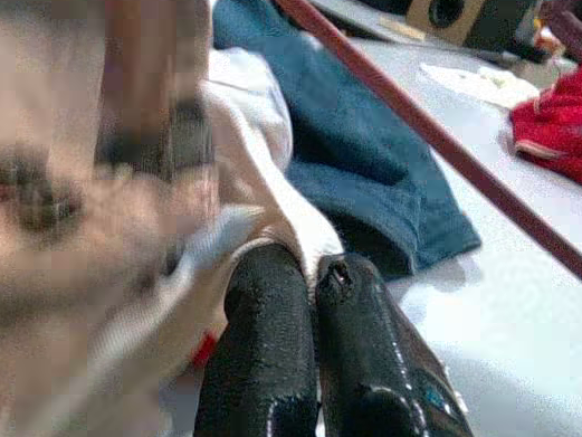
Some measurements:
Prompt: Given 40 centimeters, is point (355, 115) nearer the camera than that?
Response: yes

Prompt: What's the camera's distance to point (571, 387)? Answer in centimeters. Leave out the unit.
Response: 27.5

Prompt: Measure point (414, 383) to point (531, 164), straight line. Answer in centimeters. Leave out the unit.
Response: 65.5

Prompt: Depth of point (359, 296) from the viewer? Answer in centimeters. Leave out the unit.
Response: 7.3

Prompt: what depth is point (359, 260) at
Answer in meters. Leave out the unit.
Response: 0.084

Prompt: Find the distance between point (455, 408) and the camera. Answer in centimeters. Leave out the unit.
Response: 6.2

